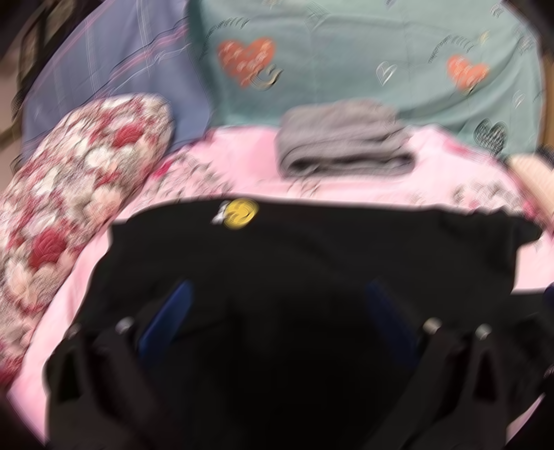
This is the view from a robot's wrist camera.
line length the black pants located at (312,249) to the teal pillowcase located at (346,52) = 447 mm
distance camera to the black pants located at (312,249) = 214 mm
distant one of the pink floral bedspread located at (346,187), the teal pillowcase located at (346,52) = the teal pillowcase
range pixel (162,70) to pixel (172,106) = 117 mm
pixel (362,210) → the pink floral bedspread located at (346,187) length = 53 mm
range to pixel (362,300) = 161 mm
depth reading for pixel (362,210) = 264 mm
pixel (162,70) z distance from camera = 396 mm
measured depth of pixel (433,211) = 242 mm
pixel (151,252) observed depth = 211 mm
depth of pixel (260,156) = 391 mm
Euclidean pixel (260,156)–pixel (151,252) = 264 mm
